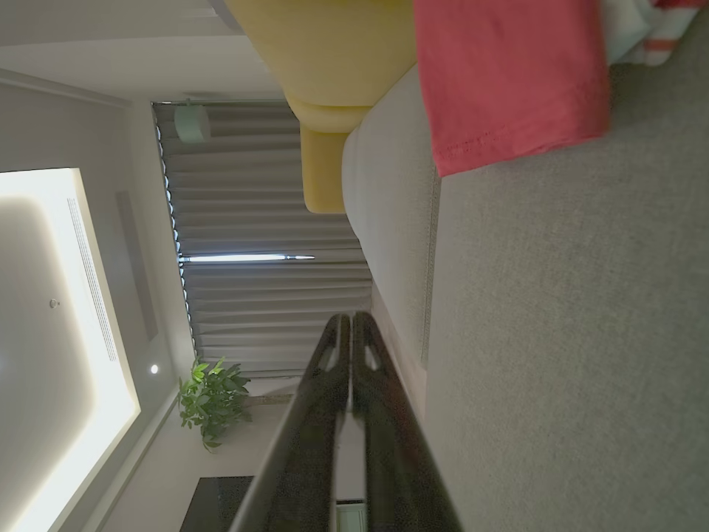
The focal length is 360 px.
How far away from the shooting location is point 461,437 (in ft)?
0.960

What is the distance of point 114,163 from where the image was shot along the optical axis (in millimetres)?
3120

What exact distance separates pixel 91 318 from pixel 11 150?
1421 millimetres

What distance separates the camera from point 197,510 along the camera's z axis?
8.067ft

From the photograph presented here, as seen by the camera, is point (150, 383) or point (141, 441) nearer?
point (141, 441)

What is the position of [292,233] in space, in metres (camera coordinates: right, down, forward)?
(-0.635, -0.329, 3.724)

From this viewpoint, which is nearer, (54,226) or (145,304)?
(54,226)

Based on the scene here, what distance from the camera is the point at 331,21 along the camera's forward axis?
0.548 meters

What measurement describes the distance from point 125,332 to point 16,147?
1687 millimetres

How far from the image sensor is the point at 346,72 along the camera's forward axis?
861 mm

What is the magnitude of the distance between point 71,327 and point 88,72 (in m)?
1.865

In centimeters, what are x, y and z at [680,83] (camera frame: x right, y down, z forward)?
(10.7, -6.0, 12.1)

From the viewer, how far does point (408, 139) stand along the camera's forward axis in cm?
61.1

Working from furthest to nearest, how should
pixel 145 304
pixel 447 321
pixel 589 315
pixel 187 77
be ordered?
pixel 145 304 → pixel 187 77 → pixel 447 321 → pixel 589 315

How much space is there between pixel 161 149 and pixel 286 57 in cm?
317.9

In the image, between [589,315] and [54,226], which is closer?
[589,315]

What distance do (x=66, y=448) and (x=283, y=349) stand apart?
6.910 feet

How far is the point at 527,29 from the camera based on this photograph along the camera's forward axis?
0.146 meters

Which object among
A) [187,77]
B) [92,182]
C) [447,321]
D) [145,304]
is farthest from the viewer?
[145,304]

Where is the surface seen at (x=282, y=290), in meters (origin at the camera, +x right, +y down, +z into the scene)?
(-0.775, 0.269, 3.894)

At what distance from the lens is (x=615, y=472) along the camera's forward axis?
0.459 feet

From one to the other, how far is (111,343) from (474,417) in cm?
362.0

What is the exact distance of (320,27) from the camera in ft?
1.880
